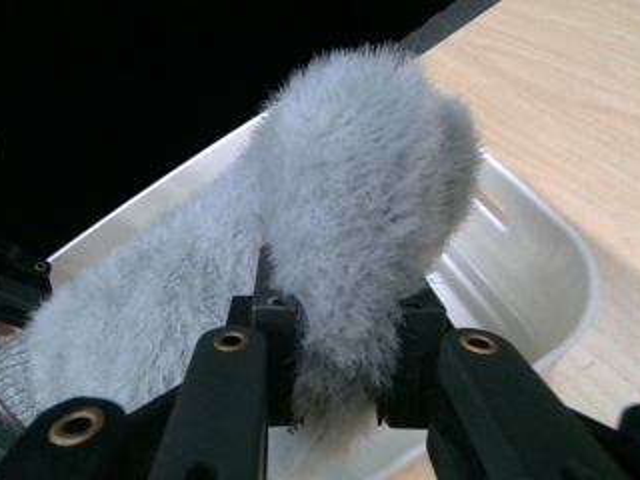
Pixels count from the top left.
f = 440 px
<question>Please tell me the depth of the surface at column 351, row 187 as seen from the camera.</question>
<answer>Approx. 8.3 centimetres.</answer>
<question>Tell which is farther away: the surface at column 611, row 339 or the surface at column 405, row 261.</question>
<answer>The surface at column 611, row 339.</answer>
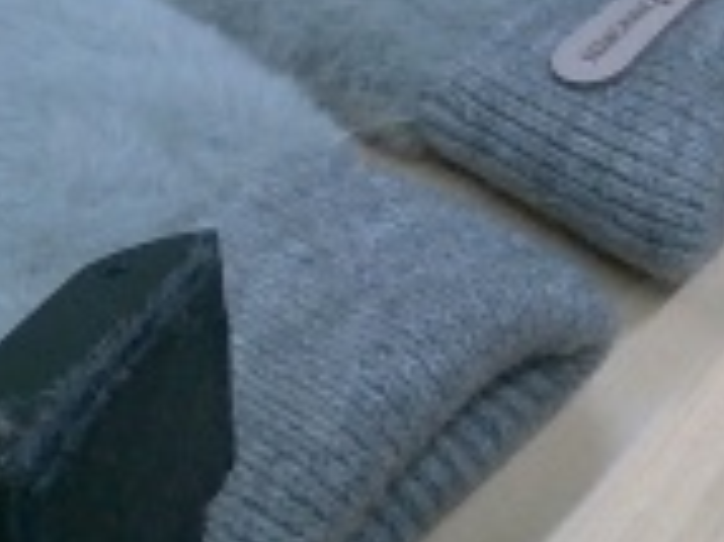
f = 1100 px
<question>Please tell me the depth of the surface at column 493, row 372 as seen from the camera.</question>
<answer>Approx. 16.0 centimetres.</answer>
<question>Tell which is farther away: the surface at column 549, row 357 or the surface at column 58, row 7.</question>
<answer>The surface at column 58, row 7.</answer>
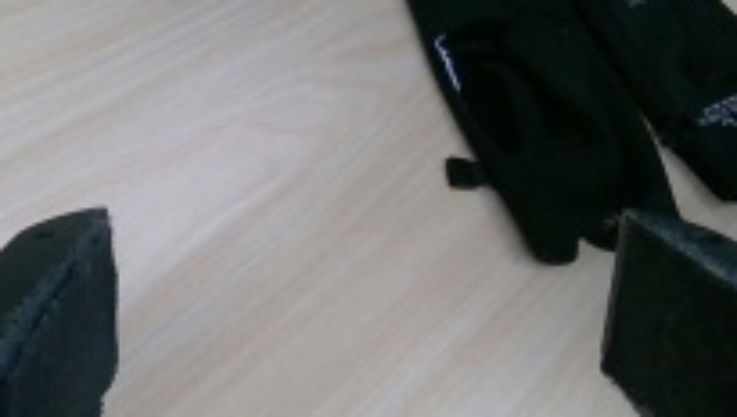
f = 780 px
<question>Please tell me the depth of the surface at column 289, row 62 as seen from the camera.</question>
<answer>Approx. 32.8 centimetres.</answer>
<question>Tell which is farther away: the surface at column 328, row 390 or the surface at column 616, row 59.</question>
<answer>The surface at column 616, row 59.</answer>
